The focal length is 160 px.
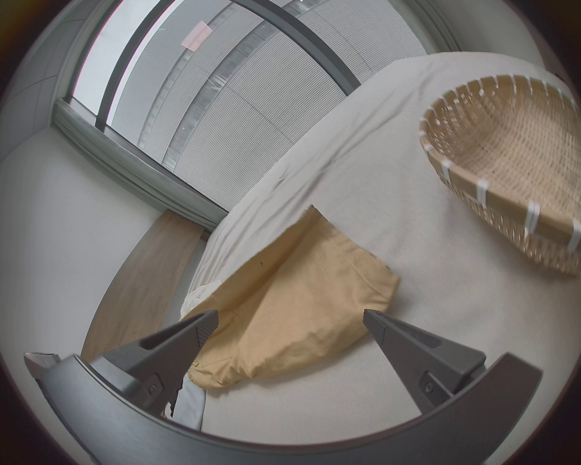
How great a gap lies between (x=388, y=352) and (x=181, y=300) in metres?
1.223

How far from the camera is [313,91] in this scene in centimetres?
83.0

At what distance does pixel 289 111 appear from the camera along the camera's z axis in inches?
35.91

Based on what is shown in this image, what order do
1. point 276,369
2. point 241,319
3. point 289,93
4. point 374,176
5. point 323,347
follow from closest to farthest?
point 323,347
point 276,369
point 374,176
point 241,319
point 289,93

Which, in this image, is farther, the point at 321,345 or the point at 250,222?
the point at 250,222

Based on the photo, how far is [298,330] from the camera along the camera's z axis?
16.5cm

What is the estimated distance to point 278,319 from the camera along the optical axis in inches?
8.13

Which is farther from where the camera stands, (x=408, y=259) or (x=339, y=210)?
(x=339, y=210)

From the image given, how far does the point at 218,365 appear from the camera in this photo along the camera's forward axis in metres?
0.235

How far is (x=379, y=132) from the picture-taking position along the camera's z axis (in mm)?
298

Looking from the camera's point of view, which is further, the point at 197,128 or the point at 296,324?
the point at 197,128

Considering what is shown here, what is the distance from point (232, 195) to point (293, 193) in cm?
98.6

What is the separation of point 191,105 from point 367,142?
1.236 meters

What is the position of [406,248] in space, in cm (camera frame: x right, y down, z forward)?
(12.8, 1.7, 14.8)

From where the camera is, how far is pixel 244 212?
31.84 inches

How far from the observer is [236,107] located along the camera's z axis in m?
0.871

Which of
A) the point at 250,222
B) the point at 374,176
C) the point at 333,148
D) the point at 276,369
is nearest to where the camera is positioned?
the point at 276,369

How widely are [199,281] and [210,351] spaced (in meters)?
0.619

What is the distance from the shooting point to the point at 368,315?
85mm

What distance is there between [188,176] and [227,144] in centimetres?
43.9

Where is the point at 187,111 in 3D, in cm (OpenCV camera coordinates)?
(-74.7, -88.3, 83.5)

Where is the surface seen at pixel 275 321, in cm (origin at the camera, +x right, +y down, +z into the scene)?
(-2.1, 12.7, 20.7)

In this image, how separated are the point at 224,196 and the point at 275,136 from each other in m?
0.651
